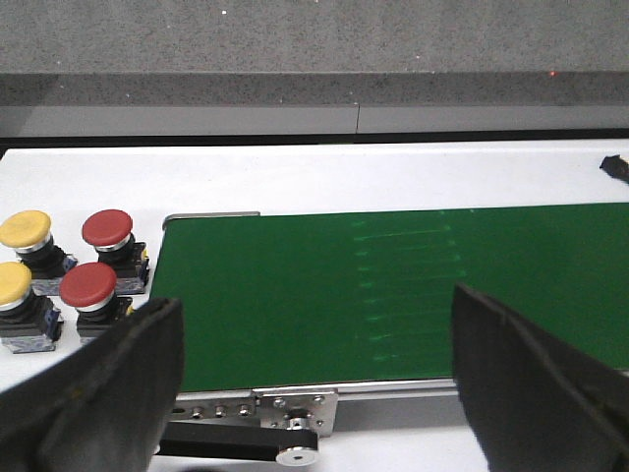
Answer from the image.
the red button at (x=108, y=226) span across - 0.036 m
the red button at (x=108, y=226) range from camera - 0.380 m
